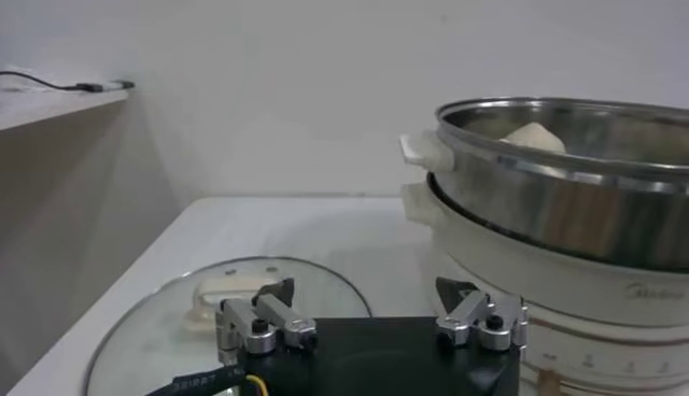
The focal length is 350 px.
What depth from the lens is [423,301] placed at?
0.428 m

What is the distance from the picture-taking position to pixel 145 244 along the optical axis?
73.3 cm

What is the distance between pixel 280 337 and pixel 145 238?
27.03 inches

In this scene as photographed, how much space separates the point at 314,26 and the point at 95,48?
1.250 feet

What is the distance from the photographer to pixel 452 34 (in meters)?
0.583

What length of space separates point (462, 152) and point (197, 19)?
0.515m

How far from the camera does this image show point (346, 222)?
60.7 centimetres

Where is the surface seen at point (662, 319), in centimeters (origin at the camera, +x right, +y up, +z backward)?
(23.2, -8.6, -25.8)

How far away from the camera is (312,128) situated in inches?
25.67

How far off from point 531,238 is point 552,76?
1.533 feet

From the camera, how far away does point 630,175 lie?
22.2 cm

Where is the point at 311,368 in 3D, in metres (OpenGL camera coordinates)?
(-0.015, -0.068, -0.143)

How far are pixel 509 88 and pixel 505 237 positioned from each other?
435mm

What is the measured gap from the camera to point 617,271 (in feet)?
0.800

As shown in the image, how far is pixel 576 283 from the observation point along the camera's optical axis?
0.264 m

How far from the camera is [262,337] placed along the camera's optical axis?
15.4 centimetres

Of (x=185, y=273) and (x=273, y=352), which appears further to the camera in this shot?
(x=185, y=273)

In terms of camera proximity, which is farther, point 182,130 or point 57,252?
point 57,252

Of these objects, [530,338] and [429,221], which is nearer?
[530,338]

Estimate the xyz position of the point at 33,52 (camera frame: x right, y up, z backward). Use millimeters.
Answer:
(-541, 256, -604)

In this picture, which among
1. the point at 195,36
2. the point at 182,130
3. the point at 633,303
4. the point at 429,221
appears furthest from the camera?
the point at 182,130

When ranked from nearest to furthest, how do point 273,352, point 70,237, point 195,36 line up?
point 273,352
point 195,36
point 70,237

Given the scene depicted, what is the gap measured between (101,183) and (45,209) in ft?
0.440
